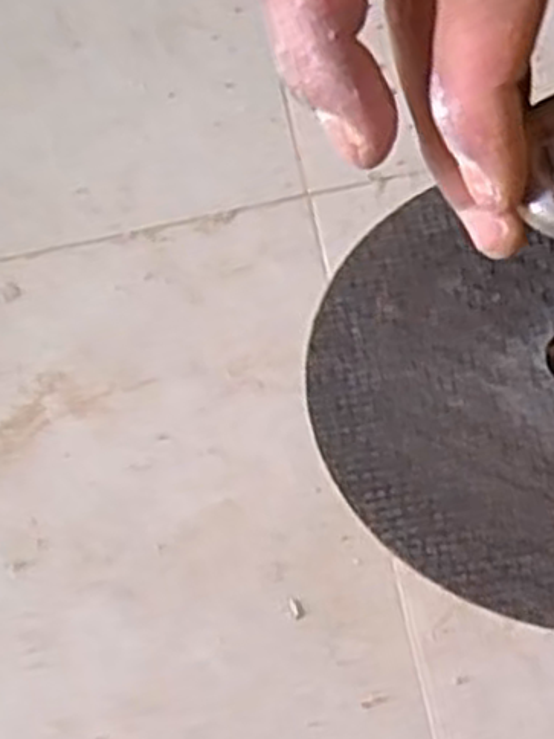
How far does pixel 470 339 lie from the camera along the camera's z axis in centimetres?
20.7

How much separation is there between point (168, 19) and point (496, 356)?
1.030ft

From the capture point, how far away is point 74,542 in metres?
0.42

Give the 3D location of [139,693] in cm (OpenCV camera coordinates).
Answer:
(-5.0, 11.9, 40.3)

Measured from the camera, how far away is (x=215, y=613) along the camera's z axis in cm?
40.8

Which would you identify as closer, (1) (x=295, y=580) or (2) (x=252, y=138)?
(1) (x=295, y=580)

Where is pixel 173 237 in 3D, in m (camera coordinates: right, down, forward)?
(-0.042, -0.053, 0.444)

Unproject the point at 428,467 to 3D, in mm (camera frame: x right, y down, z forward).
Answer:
(27, 18, 193)

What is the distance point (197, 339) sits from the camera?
43.3 cm

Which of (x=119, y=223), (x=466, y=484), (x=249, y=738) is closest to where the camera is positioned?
(x=466, y=484)

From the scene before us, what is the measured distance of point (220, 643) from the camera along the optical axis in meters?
0.41

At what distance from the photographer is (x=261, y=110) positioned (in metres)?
0.45

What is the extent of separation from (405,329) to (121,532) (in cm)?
23.3

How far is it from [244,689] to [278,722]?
0.02m

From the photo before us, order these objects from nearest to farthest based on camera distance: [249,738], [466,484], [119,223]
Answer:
[466,484], [249,738], [119,223]

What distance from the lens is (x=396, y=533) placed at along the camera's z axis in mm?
187

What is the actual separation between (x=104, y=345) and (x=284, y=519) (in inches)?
3.93

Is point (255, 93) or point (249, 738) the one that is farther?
point (255, 93)

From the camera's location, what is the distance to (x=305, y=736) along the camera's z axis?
0.40 meters

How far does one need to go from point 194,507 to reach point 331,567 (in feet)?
0.19

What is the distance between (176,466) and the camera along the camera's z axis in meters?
0.42

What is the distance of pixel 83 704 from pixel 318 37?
0.985 ft

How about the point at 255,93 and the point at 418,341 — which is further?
the point at 255,93
